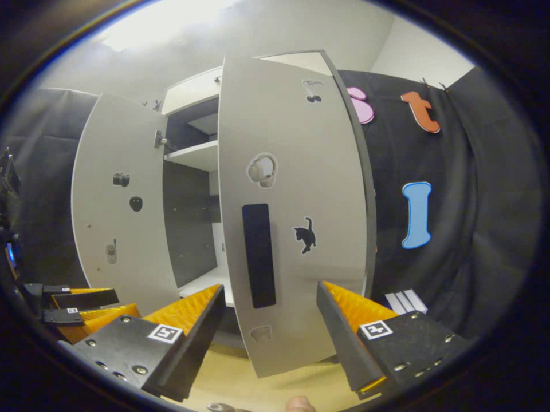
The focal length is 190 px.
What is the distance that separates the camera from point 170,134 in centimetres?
47.5

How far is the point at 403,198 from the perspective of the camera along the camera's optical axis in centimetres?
59.3

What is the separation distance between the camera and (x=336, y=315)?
0.094 metres

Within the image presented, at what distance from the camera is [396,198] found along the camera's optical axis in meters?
0.604

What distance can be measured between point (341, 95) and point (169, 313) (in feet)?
1.564

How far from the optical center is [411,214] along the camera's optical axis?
57.9 cm

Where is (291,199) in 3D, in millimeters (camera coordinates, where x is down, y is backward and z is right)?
(-9, -246, 23)

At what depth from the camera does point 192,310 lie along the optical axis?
0.096 meters

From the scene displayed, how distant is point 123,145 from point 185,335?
471 millimetres

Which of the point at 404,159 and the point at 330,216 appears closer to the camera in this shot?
the point at 330,216

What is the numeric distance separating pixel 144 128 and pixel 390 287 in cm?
109.0

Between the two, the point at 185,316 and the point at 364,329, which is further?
the point at 185,316

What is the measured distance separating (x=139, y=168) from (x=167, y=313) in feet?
1.439

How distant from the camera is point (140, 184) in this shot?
0.377 m

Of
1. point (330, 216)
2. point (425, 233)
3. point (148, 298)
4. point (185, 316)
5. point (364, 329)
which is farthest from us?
point (425, 233)

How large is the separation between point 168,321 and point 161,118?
1.939 ft

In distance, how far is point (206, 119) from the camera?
21.27 inches

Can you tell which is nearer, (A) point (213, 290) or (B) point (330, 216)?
(A) point (213, 290)

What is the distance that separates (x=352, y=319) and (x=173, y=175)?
0.591 metres

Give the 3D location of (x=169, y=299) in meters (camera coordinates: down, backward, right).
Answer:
(0.307, -0.406, -0.302)

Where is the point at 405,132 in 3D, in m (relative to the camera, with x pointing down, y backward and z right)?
(-0.353, -0.574, 0.551)

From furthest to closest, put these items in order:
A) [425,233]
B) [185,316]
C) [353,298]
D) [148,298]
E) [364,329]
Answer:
[425,233]
[148,298]
[353,298]
[185,316]
[364,329]

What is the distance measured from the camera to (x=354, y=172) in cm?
29.8
